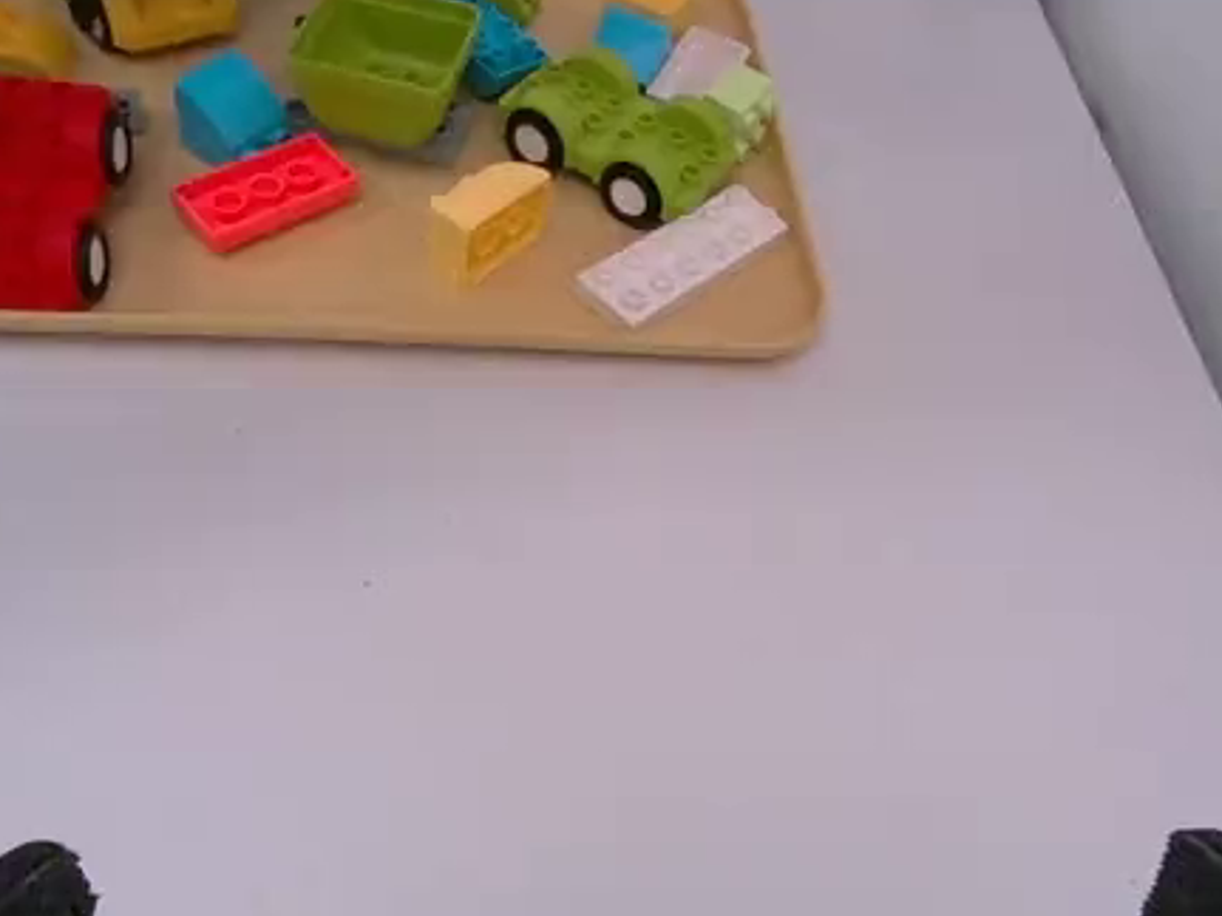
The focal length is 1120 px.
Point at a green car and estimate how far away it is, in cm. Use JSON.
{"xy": [625, 134], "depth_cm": 46.6}
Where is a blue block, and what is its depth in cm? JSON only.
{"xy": [231, 100], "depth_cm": 43.3}
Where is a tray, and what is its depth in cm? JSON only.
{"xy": [321, 290], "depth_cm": 42.0}
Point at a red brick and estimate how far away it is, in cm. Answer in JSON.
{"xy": [265, 191], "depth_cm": 43.5}
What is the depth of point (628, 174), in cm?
45.5
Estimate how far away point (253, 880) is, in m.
0.30
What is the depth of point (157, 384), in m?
0.39
